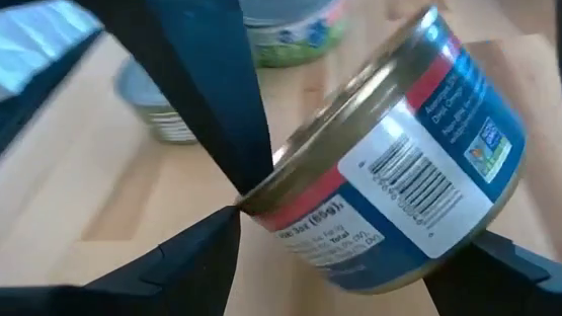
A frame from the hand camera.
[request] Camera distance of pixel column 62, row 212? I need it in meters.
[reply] 0.192 meters.
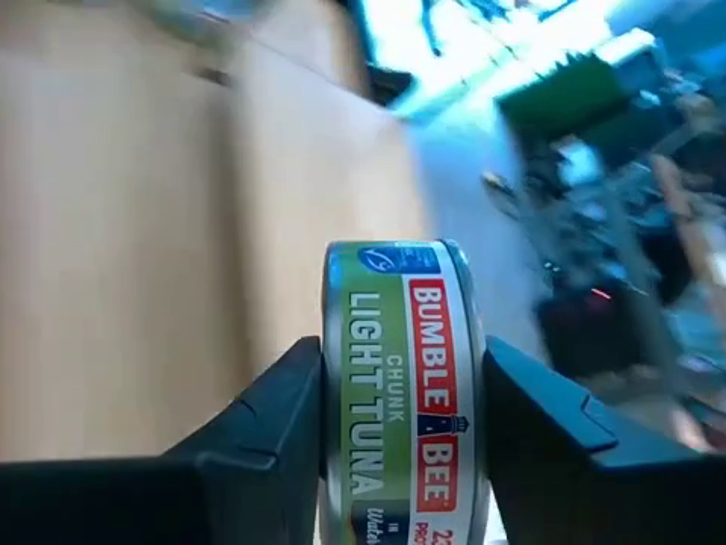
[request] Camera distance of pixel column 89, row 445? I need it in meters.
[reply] 0.234 meters.
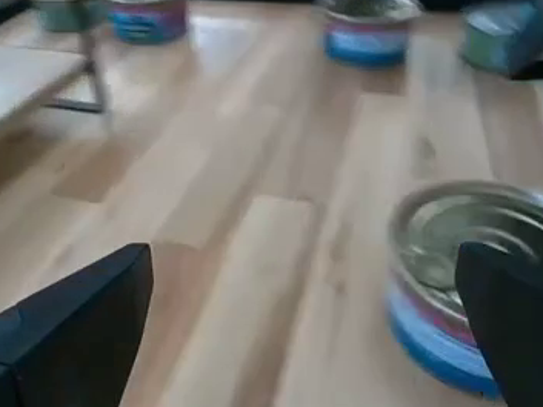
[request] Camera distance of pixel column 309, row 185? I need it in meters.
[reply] 0.303 meters.
